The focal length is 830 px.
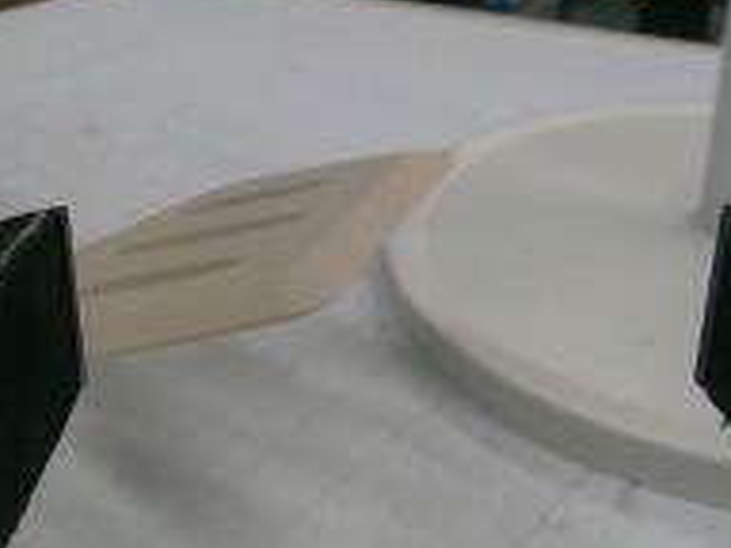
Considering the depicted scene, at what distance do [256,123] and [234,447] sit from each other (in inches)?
8.50

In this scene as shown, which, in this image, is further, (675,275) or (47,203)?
(47,203)

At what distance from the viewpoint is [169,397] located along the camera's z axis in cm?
21.7

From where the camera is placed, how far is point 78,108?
1.380 feet

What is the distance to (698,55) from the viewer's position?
16.56 inches

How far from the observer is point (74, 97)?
43.8 cm

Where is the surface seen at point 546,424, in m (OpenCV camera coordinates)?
(0.041, 0.034, 0.194)

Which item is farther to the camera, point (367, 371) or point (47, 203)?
point (47, 203)

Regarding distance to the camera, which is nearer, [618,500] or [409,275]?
[618,500]

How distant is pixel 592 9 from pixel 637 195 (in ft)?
5.000

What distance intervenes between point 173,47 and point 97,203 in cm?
22.0

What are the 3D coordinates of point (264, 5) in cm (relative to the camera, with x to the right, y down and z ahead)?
(-7.4, -19.5, 58.8)

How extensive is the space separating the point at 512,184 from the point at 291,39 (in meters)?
0.264

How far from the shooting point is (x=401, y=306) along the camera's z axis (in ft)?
0.776

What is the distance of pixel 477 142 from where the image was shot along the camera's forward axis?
0.314 meters

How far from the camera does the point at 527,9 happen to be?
2918mm

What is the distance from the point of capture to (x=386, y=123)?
0.372 meters

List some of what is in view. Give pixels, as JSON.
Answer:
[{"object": "spatula blade", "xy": [249, 249]}]
